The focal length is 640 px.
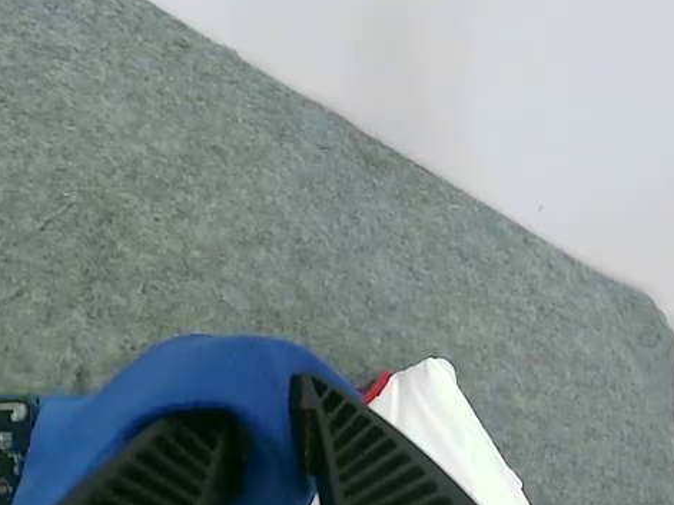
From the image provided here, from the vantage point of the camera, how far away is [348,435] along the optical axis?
0.359ft

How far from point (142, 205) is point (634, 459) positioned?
44.4 cm

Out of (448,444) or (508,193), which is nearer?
(448,444)

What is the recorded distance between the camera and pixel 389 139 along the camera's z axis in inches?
22.34

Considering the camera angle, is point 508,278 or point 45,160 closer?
point 45,160

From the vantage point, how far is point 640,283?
0.654 meters

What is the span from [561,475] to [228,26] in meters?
0.431

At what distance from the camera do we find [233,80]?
50.7 cm

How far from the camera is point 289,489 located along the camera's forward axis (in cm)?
12.6

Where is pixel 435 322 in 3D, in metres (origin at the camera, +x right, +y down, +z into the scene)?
(0.076, 0.054, 0.498)

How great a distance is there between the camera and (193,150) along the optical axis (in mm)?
455

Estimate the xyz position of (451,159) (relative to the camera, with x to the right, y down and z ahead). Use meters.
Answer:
(0.101, -0.082, 0.573)

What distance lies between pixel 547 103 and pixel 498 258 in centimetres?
13.9

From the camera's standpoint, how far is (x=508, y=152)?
1.821 feet

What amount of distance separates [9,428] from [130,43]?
0.363m

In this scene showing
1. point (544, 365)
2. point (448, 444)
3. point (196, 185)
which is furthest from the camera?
point (544, 365)

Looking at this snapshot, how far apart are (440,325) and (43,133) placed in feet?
1.011

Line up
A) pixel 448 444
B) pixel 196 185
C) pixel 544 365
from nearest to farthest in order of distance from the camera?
pixel 448 444, pixel 196 185, pixel 544 365

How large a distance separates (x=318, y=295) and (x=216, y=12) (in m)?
0.234

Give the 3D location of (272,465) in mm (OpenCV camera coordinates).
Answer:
(-12, 41, 123)

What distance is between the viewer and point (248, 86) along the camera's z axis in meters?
0.513

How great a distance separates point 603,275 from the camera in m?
0.644
